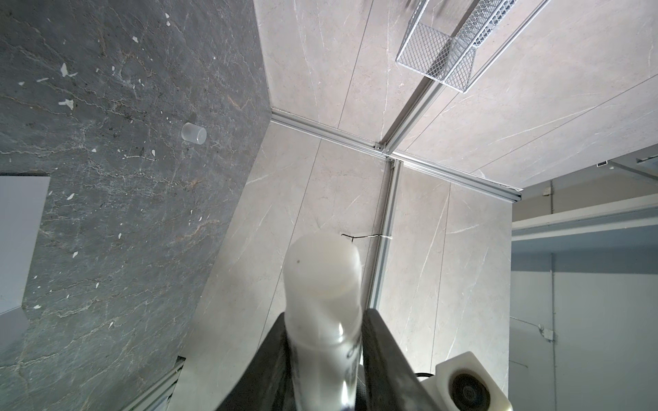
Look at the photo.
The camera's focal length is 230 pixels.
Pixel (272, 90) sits 71.9 centimetres from the camera.
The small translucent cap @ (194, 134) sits 35.0 centimetres from the camera.
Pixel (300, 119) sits 81.2 centimetres from the camera.
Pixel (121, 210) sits 27.7 centimetres from the camera.
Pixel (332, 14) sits 46.4 centimetres from the camera.
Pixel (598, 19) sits 35.5 centimetres from the camera.
